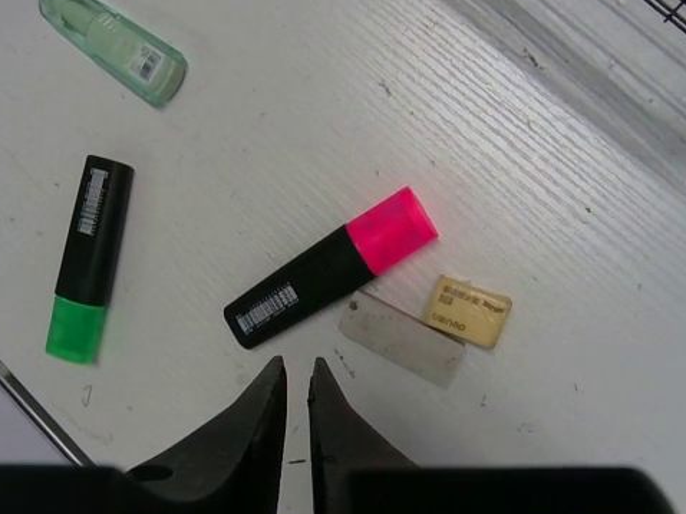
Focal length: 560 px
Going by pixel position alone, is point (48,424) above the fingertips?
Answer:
No.
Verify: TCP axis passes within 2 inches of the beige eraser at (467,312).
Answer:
No.
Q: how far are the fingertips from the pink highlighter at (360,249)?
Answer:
It's 4.1 inches.
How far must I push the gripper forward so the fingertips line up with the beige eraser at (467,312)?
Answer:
Around 2.7 inches forward.
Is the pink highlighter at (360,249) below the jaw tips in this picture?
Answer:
No.
